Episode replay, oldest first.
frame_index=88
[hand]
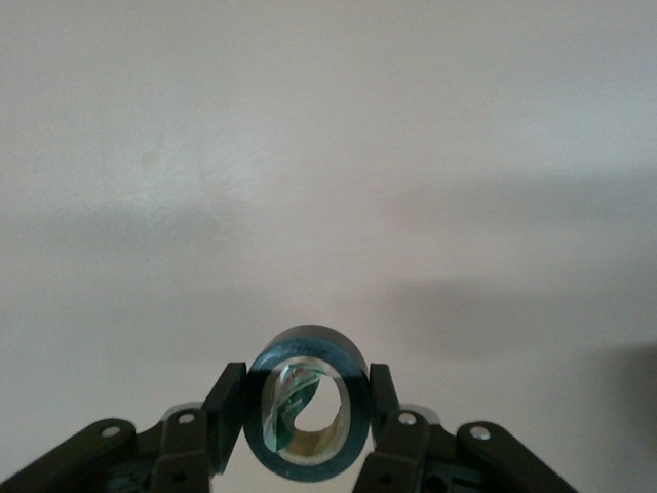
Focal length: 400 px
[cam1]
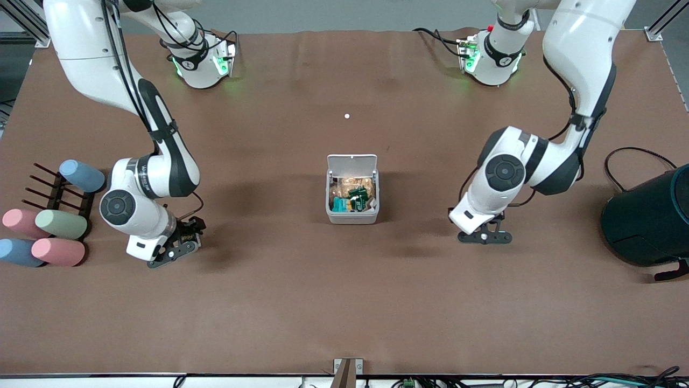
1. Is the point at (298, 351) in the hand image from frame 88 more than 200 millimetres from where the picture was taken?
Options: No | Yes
No
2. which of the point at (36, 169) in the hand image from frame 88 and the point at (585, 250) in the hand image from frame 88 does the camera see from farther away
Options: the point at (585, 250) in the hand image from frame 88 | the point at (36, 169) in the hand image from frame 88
the point at (36, 169) in the hand image from frame 88
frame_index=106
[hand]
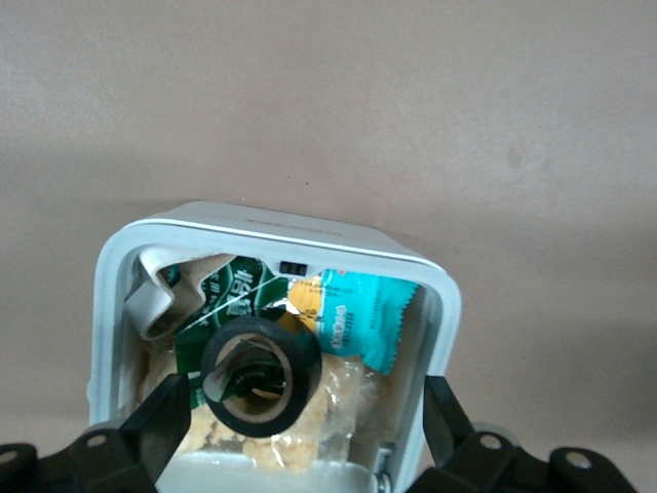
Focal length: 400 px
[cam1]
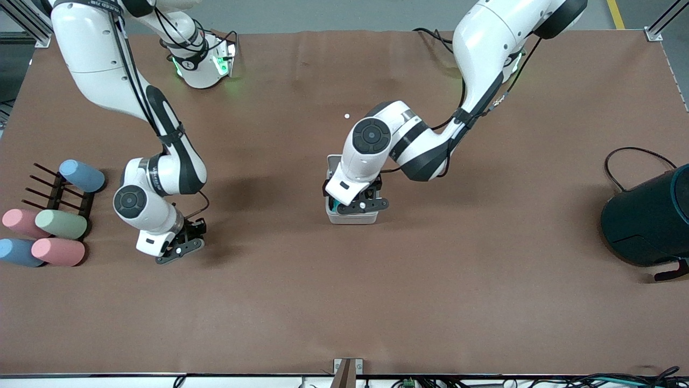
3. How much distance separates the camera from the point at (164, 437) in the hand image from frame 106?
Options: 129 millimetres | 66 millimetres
129 millimetres
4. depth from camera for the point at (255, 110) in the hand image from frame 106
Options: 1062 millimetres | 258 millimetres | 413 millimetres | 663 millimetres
258 millimetres
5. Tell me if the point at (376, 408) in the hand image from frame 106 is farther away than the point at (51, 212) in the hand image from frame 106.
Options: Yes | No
No
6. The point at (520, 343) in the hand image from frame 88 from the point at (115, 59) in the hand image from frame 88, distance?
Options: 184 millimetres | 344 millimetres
344 millimetres
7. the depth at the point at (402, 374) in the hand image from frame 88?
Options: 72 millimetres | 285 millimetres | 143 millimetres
285 millimetres
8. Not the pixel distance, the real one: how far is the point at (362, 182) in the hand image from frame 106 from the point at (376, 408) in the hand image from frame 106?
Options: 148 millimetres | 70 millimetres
148 millimetres
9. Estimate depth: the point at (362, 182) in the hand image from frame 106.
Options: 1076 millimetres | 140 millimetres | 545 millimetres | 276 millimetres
276 millimetres
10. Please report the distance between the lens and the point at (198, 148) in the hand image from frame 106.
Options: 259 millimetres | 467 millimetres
259 millimetres
